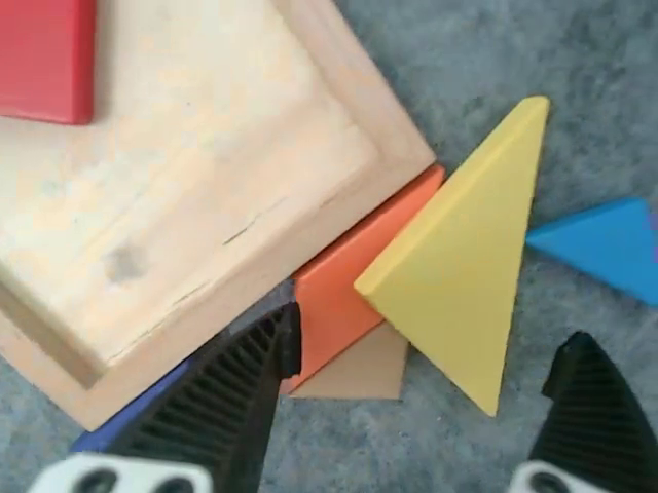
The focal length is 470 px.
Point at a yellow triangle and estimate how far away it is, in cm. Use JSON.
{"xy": [442, 282], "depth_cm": 12.5}
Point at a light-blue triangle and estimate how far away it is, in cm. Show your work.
Location: (607, 241)
Edge pixels: (590, 274), (627, 198)
Span in pixels = sqrt((627 - 590)^2 + (274 - 198)^2) = 85 px
Physical span ≈ 2.4 cm
Distance from the camera = focal length * physical span / span in pixels = 470 * 2.4 / 85 = 13.3 cm
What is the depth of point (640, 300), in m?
0.14
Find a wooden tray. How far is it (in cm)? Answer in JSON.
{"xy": [250, 133], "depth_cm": 12.4}
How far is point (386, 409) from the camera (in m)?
0.15
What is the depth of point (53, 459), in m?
0.15
